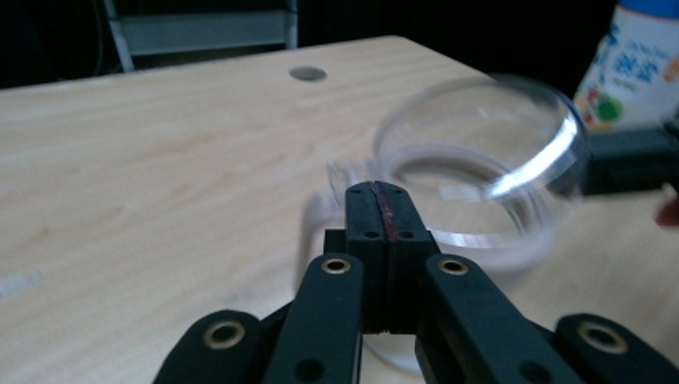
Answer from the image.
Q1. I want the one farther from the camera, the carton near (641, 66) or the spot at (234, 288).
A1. the carton near (641, 66)

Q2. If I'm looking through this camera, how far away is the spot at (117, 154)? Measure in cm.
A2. about 29.4 cm

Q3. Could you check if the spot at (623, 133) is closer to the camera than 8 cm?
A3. no

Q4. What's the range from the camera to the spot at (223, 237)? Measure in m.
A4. about 0.238 m

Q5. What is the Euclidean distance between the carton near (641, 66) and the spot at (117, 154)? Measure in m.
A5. about 0.425 m

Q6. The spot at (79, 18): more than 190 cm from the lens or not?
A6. no

